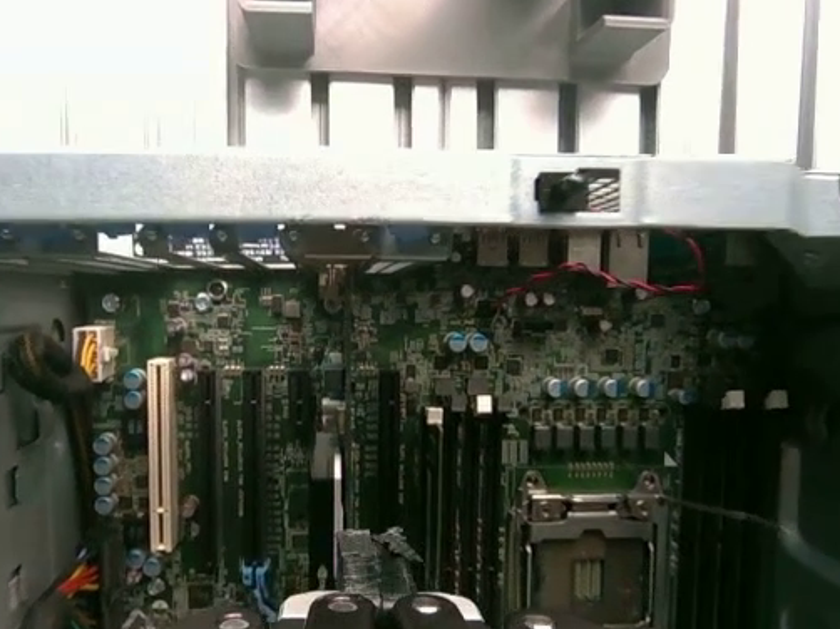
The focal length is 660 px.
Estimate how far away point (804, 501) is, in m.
0.301
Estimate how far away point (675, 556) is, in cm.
31.2
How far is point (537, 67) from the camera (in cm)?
31.2
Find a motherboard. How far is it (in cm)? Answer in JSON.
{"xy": [479, 409], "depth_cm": 28.6}
